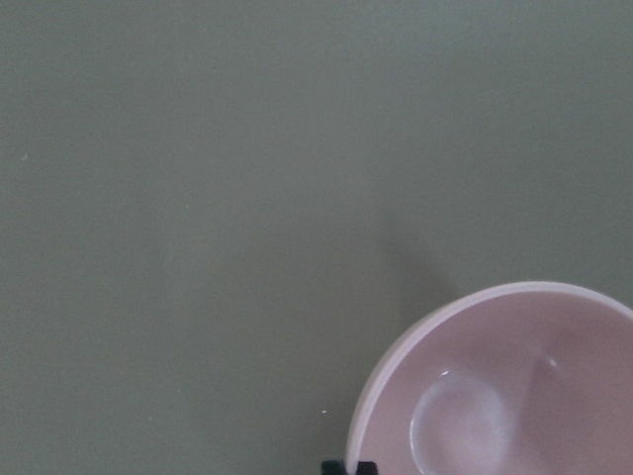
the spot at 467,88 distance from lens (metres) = 0.24
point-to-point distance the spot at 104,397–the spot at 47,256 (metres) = 0.07
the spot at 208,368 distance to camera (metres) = 0.22
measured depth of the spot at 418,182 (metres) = 0.24
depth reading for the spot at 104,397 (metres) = 0.21
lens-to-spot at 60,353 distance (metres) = 0.21
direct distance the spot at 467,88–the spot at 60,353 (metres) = 0.24
